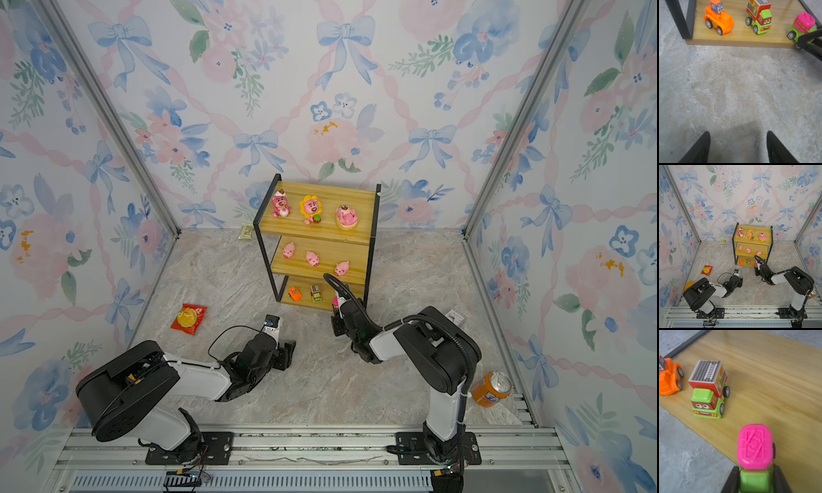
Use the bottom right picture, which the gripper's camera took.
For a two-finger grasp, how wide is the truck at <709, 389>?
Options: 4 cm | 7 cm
4 cm
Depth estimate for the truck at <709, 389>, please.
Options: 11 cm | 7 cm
11 cm
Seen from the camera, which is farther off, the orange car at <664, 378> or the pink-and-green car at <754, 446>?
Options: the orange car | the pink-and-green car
the orange car
